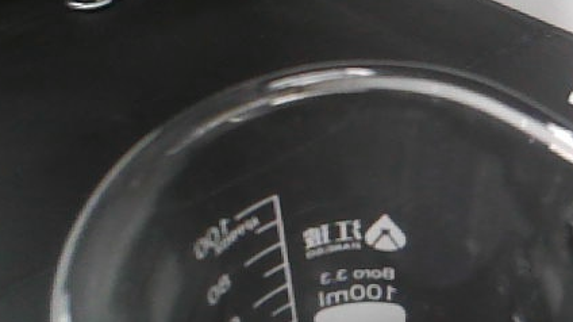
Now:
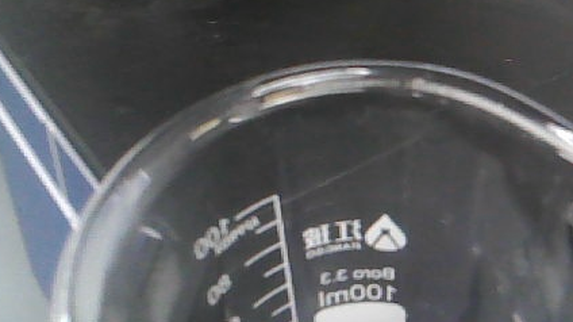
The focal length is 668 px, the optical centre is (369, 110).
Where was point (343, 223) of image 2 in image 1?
moved
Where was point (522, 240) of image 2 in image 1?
moved
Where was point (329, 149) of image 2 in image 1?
moved
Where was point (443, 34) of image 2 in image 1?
[242, 71]
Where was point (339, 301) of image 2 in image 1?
moved
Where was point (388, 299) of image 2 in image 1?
moved
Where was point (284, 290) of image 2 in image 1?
moved
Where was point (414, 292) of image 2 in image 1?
moved
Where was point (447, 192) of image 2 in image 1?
moved
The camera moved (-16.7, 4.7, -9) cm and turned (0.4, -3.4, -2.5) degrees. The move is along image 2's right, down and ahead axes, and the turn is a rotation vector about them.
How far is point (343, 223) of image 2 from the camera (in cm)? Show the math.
In image 1: it moved, so can't triangulate
Depth ≈ 12.6 cm
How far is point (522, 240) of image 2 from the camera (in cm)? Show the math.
In image 1: it moved, so can't triangulate
Depth ≈ 11.3 cm
